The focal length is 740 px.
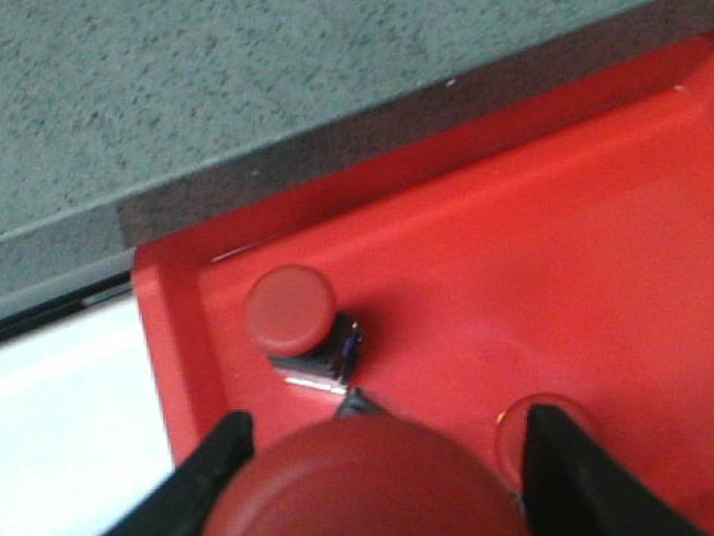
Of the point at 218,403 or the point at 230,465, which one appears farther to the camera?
the point at 218,403

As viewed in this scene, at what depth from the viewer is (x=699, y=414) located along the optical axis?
0.328 meters

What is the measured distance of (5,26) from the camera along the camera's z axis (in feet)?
1.184

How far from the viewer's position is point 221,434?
0.100 meters

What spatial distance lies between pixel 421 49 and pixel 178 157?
114 millimetres

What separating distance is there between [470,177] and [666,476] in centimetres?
17.3

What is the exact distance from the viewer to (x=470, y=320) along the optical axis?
0.361m

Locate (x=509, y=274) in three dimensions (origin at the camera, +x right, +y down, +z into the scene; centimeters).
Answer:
(7.6, 0.3, 36.8)

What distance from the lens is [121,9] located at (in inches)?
13.96

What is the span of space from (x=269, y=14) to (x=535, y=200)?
0.160 meters

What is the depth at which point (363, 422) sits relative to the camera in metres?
0.087

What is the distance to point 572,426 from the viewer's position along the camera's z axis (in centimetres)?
10.0

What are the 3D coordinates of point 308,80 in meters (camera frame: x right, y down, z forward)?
(-0.021, -0.081, 0.322)

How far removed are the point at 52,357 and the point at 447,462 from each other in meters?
0.353

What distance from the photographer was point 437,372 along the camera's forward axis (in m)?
0.353

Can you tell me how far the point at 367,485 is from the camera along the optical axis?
0.259 feet

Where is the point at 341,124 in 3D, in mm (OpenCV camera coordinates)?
(-6, -61, 318)

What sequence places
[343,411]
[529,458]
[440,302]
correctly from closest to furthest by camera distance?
[529,458]
[343,411]
[440,302]

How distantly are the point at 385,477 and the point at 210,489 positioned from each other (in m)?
0.021

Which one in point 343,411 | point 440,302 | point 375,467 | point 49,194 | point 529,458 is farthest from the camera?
point 440,302

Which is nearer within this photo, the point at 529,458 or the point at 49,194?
the point at 529,458

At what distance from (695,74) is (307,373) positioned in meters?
0.255

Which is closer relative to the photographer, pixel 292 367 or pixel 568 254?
pixel 292 367
